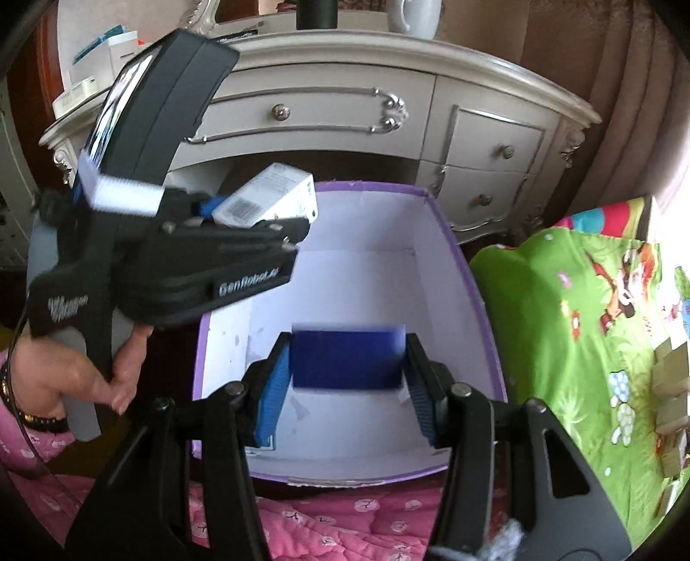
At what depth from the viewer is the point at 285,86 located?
312 millimetres

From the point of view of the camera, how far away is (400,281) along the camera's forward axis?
375 millimetres

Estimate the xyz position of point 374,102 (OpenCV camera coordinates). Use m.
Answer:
(0.040, -0.248, 0.335)

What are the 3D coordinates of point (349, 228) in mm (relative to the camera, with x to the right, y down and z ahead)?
(2, -60, 379)

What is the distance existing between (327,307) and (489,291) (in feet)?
0.67

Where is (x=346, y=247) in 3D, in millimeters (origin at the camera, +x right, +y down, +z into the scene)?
(-2, -35, 403)

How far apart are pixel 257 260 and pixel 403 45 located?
32.9 centimetres

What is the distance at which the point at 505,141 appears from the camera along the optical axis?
35.4 centimetres

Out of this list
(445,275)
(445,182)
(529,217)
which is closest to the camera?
(445,275)

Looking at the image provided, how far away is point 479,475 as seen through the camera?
4.1 cm

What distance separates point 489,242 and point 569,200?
0.23 meters

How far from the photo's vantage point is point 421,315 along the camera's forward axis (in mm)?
338

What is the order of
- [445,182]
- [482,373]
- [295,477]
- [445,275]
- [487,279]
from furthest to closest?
1. [445,182]
2. [445,275]
3. [487,279]
4. [482,373]
5. [295,477]

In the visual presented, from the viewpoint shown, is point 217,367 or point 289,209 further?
point 217,367

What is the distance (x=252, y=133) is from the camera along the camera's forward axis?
0.37 m

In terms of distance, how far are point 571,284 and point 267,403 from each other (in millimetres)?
297

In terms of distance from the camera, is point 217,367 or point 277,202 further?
point 217,367

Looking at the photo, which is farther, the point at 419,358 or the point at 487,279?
the point at 487,279

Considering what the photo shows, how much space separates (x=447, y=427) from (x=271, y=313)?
0.31m

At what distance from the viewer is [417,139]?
14.72 inches

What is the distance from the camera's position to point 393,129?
0.37 m

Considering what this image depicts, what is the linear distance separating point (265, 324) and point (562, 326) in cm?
34.3

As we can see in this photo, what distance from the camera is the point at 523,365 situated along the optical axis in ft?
0.61
